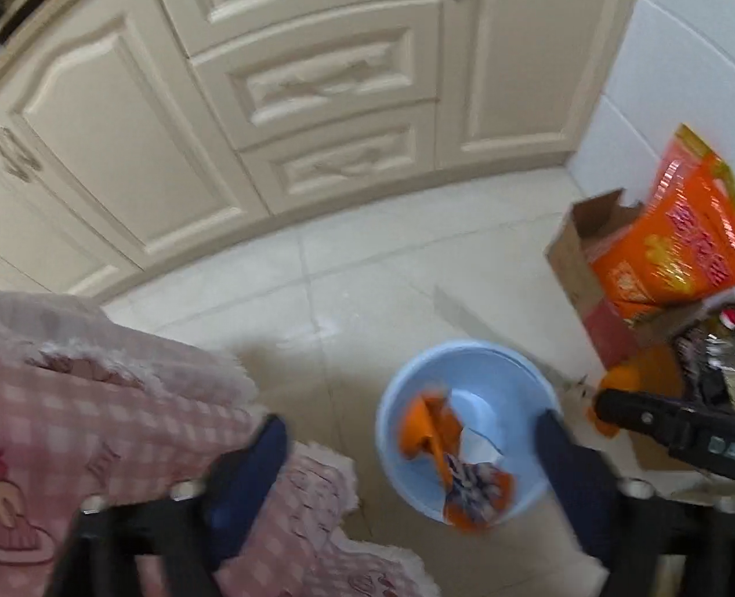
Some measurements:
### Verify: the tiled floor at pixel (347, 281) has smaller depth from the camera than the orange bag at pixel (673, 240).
no

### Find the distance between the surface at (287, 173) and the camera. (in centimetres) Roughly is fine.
approx. 72 centimetres

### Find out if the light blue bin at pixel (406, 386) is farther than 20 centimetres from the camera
yes

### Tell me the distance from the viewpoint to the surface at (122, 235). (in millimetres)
approx. 705 millimetres

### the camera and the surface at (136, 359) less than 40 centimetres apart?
yes

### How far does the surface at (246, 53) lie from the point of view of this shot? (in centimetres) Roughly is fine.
approx. 45 centimetres

